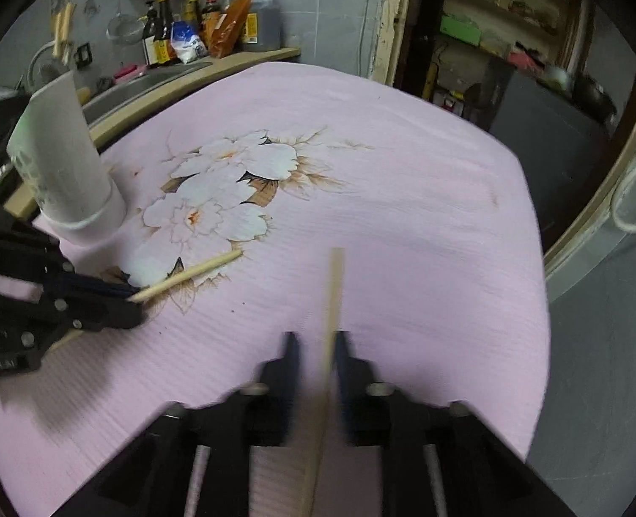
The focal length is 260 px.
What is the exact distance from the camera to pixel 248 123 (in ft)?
0.781

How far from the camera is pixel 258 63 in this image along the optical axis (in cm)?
46.3

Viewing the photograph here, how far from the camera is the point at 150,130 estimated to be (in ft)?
0.801

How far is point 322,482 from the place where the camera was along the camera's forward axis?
7.9 cm

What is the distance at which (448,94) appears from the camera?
1.269 metres

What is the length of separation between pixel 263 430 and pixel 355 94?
0.353 m

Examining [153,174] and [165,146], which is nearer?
[153,174]

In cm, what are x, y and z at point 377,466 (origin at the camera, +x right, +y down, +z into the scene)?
(2.6, 8.8, 8.3)

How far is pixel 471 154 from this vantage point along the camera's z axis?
9.46 inches

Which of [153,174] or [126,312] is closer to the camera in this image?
[126,312]

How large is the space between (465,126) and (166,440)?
16.40 inches

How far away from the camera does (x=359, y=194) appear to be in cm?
18.2

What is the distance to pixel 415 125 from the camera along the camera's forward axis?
0.848ft

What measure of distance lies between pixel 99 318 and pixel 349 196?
0.569 feet

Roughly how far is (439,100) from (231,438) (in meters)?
1.809

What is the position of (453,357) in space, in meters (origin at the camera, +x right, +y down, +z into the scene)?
(0.069, 0.049, 0.113)

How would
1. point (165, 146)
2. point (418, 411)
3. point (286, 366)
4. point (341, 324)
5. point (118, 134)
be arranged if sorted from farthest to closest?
1. point (118, 134)
2. point (165, 146)
3. point (341, 324)
4. point (286, 366)
5. point (418, 411)
